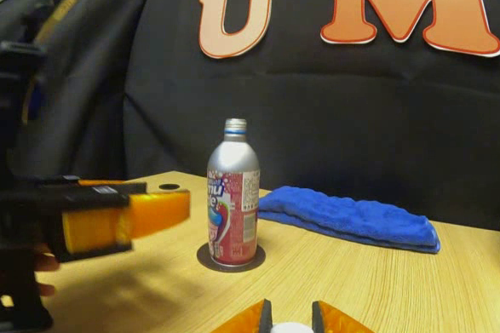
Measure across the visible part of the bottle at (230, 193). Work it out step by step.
Physical span ≈ 5.8 cm
Endpoints: (207, 193), (258, 193)
Apparent span = 258 − 207 = 51 px
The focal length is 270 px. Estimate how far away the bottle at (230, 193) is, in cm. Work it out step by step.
Distance = focal length × physical span / apparent span = 270 × 5.8 / 51 = 30.7 cm
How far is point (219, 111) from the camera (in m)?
0.698
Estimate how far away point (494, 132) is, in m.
0.390
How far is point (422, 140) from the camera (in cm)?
47.8
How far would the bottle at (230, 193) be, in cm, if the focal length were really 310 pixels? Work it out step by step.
Distance = focal length × physical span / apparent span = 310 × 5.8 / 51 = 35.3 cm
